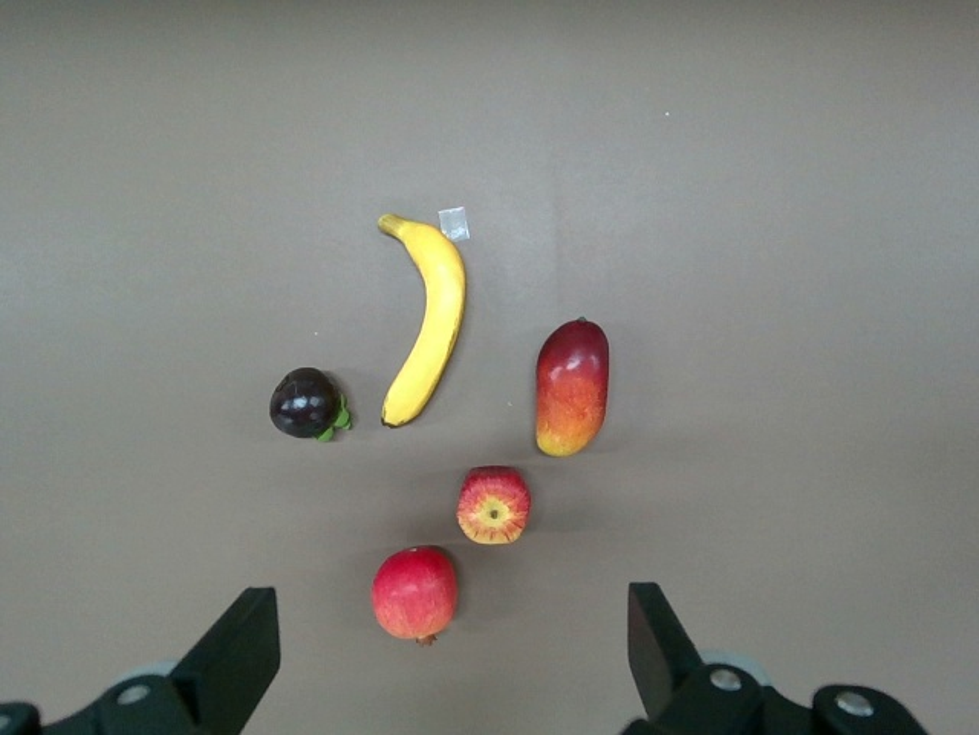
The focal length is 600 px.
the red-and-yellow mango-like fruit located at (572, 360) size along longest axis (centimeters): 11
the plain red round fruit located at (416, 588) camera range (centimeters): 51
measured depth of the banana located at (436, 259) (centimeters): 51
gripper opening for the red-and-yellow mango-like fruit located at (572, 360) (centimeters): 6
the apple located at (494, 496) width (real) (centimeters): 6
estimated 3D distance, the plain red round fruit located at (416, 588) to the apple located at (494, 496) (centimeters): 11
